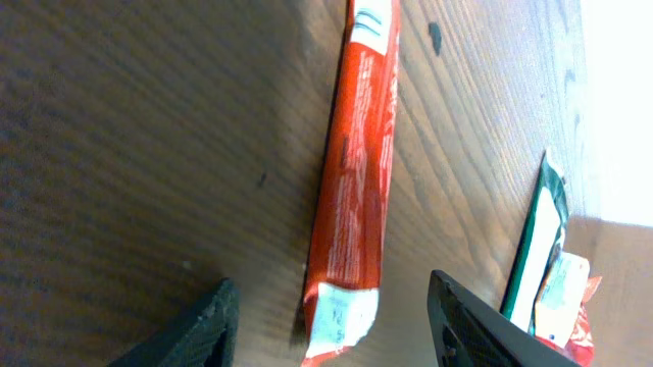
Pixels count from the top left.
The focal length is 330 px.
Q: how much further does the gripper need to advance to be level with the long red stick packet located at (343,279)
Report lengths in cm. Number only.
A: 1.2
